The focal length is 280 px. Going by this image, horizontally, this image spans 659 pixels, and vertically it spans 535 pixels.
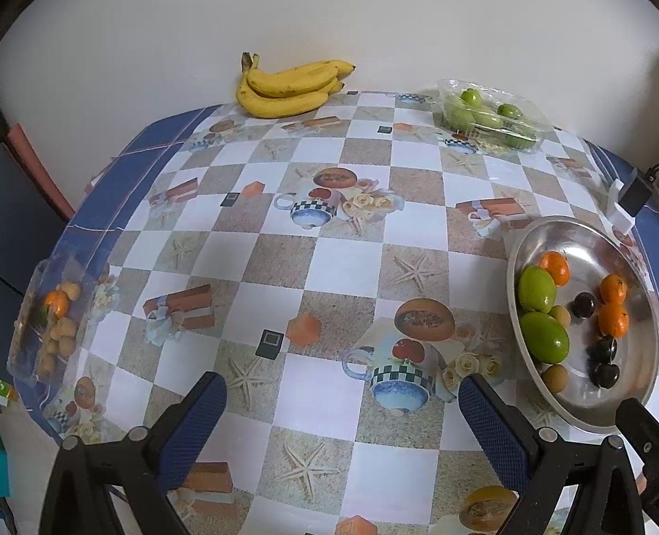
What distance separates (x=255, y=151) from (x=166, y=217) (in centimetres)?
16.3

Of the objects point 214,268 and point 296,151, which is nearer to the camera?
point 214,268

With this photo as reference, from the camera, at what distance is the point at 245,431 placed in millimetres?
195

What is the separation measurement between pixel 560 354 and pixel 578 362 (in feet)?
0.176

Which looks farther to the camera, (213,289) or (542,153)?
(542,153)

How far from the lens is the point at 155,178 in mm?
413

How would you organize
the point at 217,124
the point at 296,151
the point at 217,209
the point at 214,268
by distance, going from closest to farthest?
the point at 214,268
the point at 217,209
the point at 296,151
the point at 217,124

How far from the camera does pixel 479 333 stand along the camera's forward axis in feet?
0.714

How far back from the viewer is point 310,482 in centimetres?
16.8

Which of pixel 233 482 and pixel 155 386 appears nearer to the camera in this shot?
pixel 233 482

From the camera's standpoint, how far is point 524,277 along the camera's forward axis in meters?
0.212

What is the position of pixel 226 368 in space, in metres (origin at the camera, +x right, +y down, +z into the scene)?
(-0.093, 0.088, 0.227)

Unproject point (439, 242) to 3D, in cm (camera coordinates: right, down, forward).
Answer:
(11.2, -2.6, 27.3)

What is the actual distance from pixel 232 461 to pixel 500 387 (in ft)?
0.762

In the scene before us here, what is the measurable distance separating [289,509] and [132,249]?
367 mm

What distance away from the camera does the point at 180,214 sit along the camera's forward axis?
13.57 inches

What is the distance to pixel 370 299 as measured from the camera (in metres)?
0.248

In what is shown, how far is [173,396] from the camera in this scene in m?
0.216

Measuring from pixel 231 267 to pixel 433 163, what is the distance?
0.920 ft

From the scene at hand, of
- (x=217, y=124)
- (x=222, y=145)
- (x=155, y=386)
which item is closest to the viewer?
(x=155, y=386)

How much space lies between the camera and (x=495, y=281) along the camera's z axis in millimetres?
242

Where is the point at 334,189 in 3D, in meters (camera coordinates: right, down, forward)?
(0.006, -0.094, 0.328)

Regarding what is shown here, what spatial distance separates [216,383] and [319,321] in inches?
5.92
